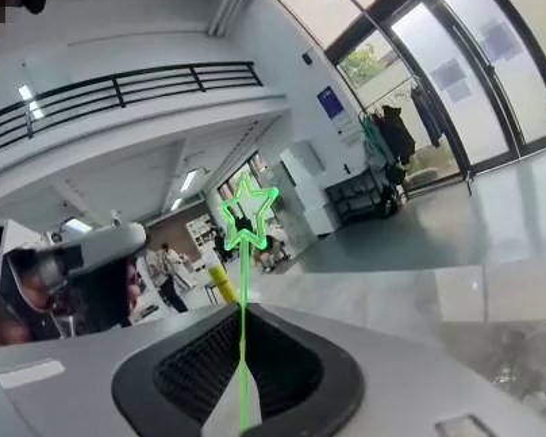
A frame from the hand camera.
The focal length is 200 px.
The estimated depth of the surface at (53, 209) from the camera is 2.32 m.
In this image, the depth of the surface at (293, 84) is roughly 3.06 m.
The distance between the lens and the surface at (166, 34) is 2.59 m.
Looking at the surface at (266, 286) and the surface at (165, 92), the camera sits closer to the surface at (266, 286).
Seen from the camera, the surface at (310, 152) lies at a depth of 3.40 m.
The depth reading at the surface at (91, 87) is 1.80 m.
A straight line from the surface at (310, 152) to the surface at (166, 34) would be 3.45 m long.
